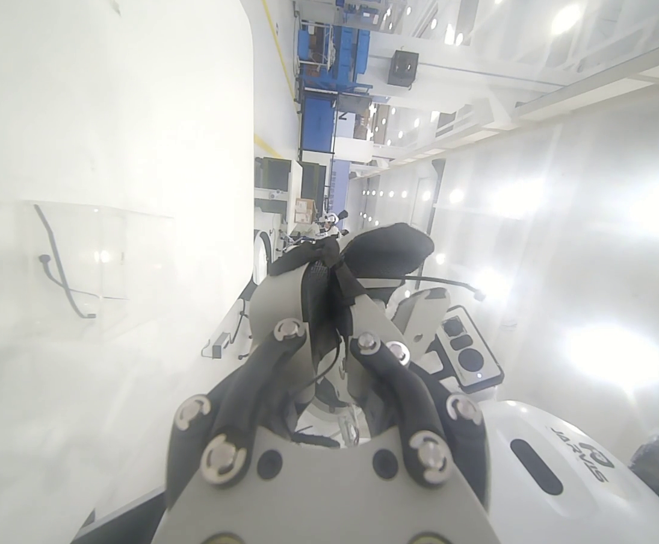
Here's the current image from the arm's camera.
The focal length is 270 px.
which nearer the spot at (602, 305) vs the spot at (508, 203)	The spot at (602, 305)
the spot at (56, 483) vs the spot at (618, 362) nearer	The spot at (56, 483)
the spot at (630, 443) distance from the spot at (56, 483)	16.6 ft
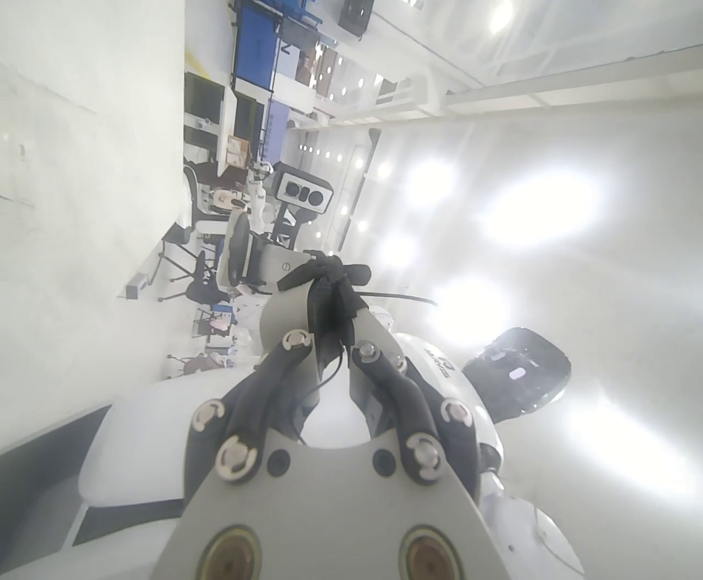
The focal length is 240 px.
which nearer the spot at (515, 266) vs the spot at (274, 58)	The spot at (515, 266)
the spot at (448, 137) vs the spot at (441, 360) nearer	The spot at (441, 360)
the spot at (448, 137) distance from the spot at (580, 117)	6.7 ft
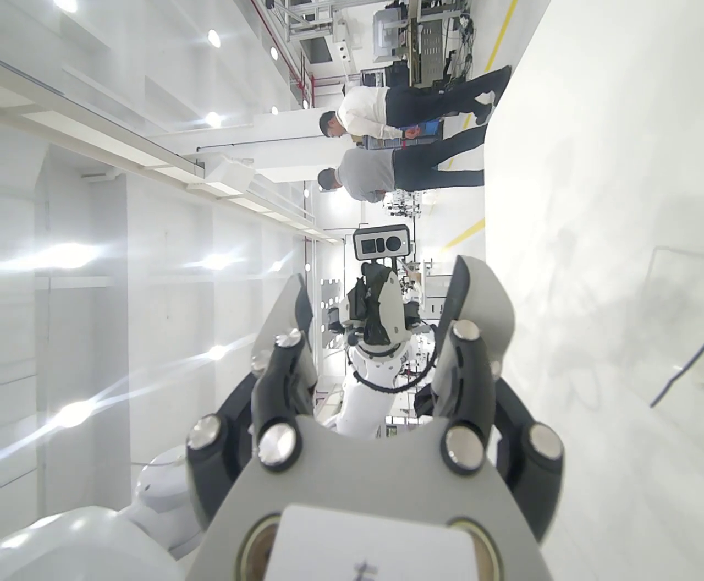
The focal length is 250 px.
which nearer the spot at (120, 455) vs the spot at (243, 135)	The spot at (120, 455)
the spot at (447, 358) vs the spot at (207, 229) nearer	The spot at (447, 358)
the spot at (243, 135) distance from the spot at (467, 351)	17.9 ft
